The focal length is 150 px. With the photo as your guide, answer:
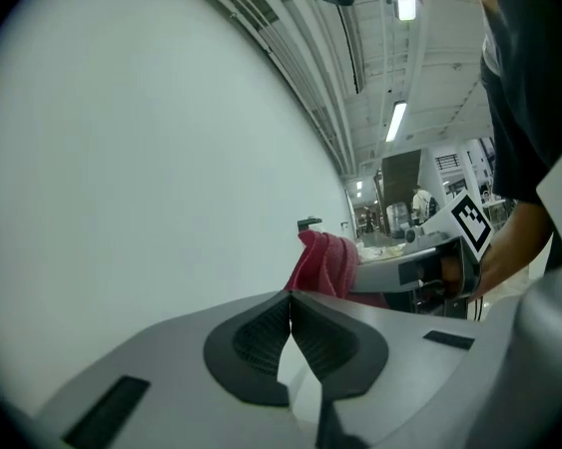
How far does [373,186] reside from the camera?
4.504 m

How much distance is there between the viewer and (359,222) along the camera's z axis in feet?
16.248

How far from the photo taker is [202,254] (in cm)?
29.8

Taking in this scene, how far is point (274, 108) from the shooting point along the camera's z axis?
2.681 ft

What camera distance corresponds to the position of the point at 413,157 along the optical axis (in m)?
3.138

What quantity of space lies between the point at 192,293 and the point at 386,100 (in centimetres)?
320.5

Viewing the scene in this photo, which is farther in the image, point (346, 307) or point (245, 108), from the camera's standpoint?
point (245, 108)

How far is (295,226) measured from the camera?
2.422 ft

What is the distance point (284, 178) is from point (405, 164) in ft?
15.385

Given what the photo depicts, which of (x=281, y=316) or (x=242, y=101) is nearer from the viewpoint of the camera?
(x=281, y=316)

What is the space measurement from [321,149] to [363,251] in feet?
5.461

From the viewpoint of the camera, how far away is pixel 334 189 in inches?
94.43

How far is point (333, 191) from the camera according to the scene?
2226mm

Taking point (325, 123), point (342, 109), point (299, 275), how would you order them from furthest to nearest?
point (325, 123) > point (342, 109) > point (299, 275)

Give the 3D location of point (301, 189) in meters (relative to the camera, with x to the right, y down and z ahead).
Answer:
(0.133, -0.226, 0.937)

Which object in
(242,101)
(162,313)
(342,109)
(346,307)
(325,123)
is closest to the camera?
(346,307)

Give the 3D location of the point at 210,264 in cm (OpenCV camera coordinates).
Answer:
(-15.3, 8.9, 30.9)

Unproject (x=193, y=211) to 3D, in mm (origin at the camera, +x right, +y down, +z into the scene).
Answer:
(-186, -27, 296)

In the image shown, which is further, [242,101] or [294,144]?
[294,144]

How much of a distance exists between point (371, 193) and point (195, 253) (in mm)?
5501

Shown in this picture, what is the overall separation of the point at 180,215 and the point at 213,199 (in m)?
0.096

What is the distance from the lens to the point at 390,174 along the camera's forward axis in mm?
3782

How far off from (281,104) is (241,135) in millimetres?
804
